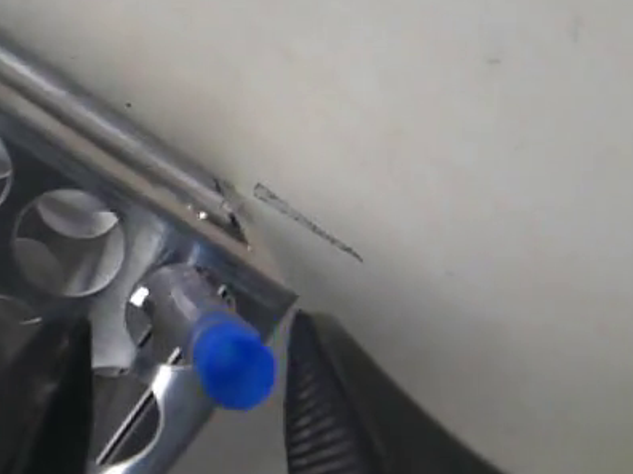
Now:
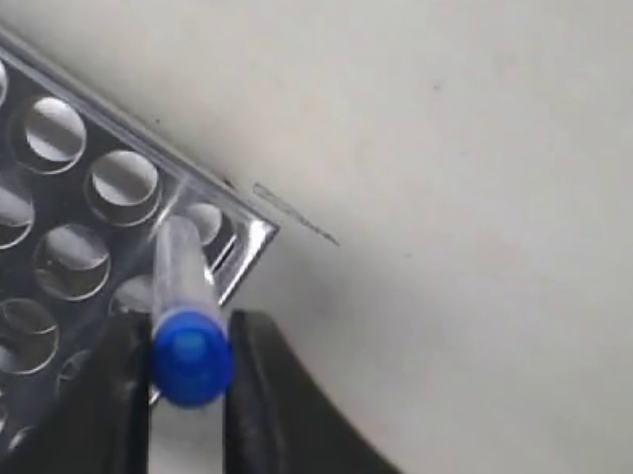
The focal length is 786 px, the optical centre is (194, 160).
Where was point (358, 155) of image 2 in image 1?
[389, 147]
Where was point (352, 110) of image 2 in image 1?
[382, 90]
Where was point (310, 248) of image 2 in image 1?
[325, 264]
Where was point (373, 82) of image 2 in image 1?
[410, 52]
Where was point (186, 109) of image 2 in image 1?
[166, 90]
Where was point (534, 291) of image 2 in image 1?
[602, 313]
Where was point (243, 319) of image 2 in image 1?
on the gripper
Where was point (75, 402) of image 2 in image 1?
on the gripper
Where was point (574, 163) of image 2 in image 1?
out of view
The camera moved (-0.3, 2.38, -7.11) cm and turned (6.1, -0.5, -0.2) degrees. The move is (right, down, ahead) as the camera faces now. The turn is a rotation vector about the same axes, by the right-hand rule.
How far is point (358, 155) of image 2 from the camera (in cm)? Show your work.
In image 1: (389, 147)
Lens distortion: small
Corrected for the turn = (389, 147) rotated by (-6.1, 0.5, 0.2) degrees = (397, 232)
Shift in y = 232 − 155 = 77 px
Pixels from centre = 232 − 160 = 72 px
Depth = (focal length × move down − pixels from centre × move ahead) ÷ shift = (786 × 2.38 − 72 × (-7.11)) ÷ 77 = (1870.68 − (-511.92)) ÷ 77 = 2382.6 ÷ 77 = 30.9 cm
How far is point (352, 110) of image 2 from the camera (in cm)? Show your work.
In image 1: (382, 90)
Lens distortion: small
Corrected for the turn = (382, 90) rotated by (-6.1, 0.5, 0.2) degrees = (389, 174)
Shift in y = 174 − 110 = 64 px
Pixels from centre = 174 − 160 = 14 px
Depth = (focal length × move down − pixels from centre × move ahead) ÷ shift = (786 × 2.38 − 14 × (-7.11)) ÷ 64 = (1870.68 − (-99.54)) ÷ 64 = 1970.22 ÷ 64 = 30.8 cm
